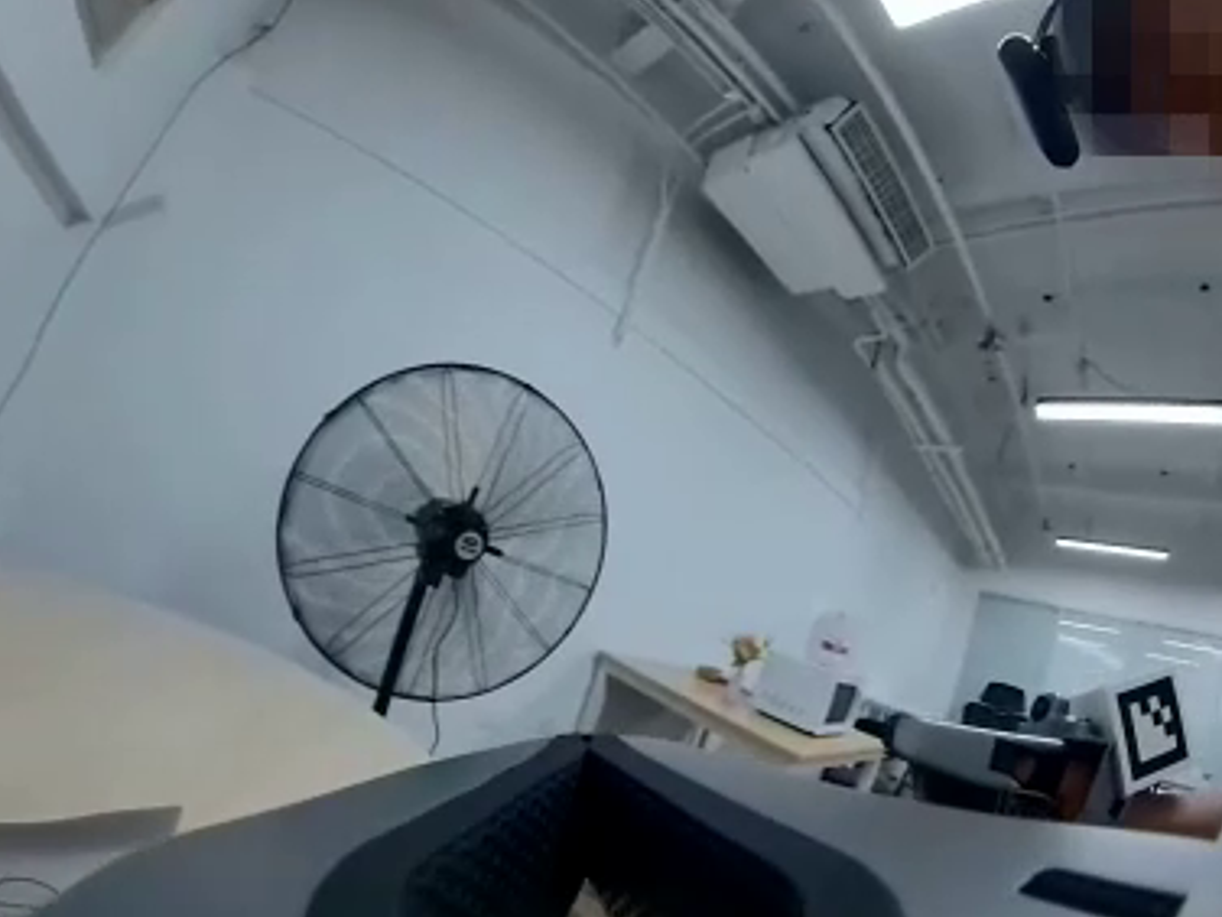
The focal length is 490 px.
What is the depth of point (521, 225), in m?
1.788
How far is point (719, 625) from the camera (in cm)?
266.2
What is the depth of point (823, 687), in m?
1.660
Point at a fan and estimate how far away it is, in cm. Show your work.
Location: (443, 486)
Endpoints: (320, 652), (562, 411)
Size in the image = √((562 − 320)² + (652 − 411)²) = 342 px
True size ≈ 79.3 cm
Distance from the camera = focal length × true size ÷ size in the image = 490 × 79.3 ÷ 342 = 113.6 cm
